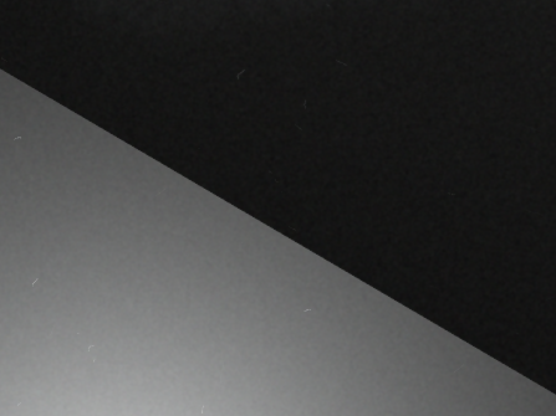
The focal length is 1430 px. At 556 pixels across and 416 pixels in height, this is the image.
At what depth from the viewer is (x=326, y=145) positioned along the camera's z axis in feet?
1.510

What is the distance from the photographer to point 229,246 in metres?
0.537

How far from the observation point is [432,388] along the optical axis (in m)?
0.523

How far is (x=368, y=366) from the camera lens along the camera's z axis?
52.4 cm

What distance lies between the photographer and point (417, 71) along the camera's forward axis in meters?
0.394

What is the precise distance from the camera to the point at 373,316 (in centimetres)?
53.2

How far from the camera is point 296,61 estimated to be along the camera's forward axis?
0.425 meters

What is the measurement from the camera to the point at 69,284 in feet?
1.722

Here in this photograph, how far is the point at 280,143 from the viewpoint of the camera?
47.7cm
